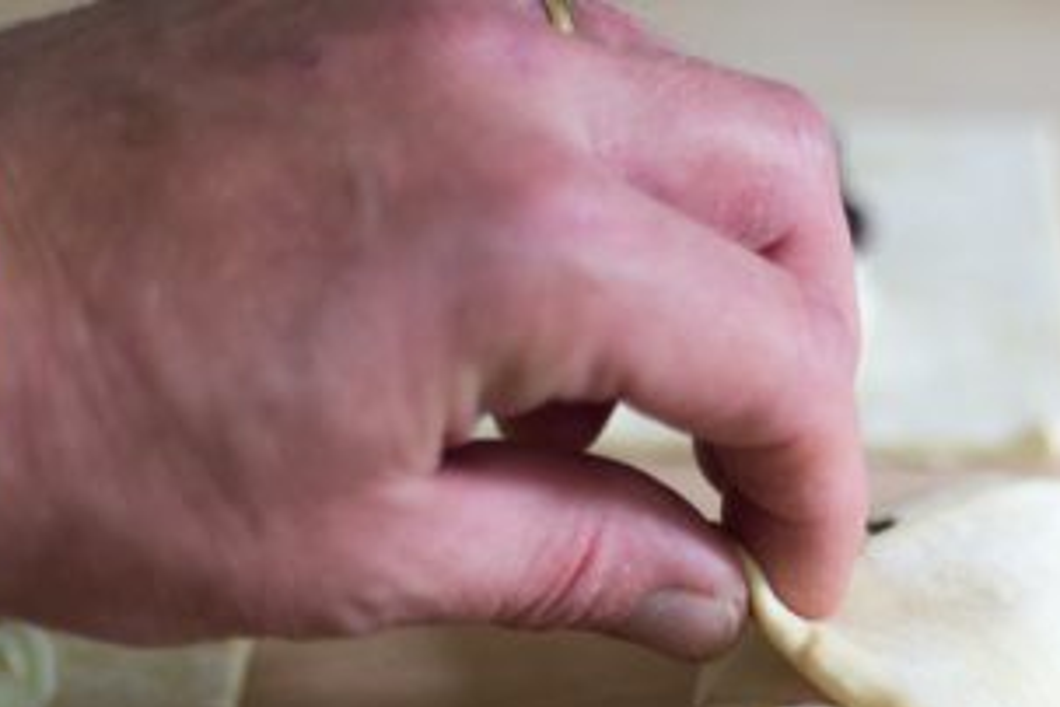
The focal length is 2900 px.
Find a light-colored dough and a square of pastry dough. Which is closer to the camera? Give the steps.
Light-colored dough: at (967, 705), depth ~ 43.1 cm
Square of pastry dough: at (960, 292), depth ~ 56.3 cm
Comparison: 43.1 < 56.3
Answer: light-colored dough
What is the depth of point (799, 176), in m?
0.432
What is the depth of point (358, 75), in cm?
40.3
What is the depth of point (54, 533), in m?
0.391
